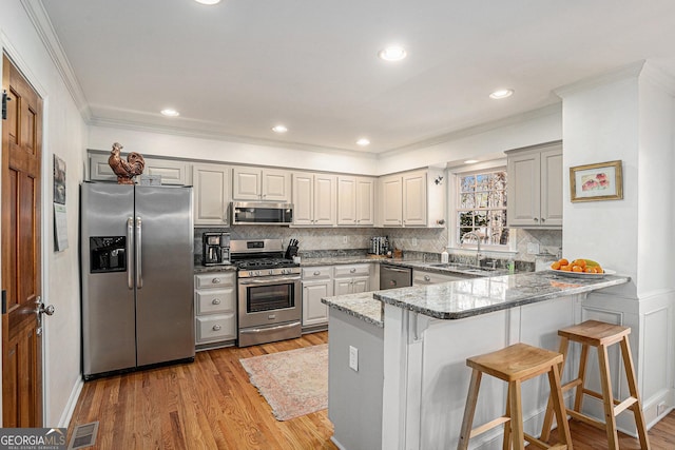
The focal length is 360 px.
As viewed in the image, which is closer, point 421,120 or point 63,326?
point 63,326

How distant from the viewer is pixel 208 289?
3.99m

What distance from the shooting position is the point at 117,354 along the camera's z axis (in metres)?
3.35

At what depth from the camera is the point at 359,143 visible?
4844mm

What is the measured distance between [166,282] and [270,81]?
7.21ft

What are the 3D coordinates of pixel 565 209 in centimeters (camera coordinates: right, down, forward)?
(178, -12, 280)

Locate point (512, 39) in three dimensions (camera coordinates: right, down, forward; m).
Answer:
(1.03, -1.09, 2.12)

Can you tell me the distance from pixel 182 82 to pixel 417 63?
178 centimetres

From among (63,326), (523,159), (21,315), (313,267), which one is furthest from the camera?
(313,267)

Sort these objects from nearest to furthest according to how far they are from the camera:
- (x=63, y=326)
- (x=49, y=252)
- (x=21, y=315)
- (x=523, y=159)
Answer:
(x=21, y=315), (x=49, y=252), (x=63, y=326), (x=523, y=159)

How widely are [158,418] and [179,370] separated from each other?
0.93 metres

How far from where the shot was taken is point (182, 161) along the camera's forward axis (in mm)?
4203

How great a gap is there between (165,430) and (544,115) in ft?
13.3

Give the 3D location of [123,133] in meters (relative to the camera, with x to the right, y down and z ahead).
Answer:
(-2.28, -0.98, 3.85)

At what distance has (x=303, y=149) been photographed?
194 inches

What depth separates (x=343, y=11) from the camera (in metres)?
1.85

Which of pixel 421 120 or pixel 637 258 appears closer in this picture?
pixel 637 258

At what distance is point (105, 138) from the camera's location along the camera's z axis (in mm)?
3768

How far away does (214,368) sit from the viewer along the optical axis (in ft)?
11.6

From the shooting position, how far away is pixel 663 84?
2.60 m

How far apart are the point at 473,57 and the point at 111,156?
131 inches

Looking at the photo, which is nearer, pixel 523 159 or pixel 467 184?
pixel 523 159

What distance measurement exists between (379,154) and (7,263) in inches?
184
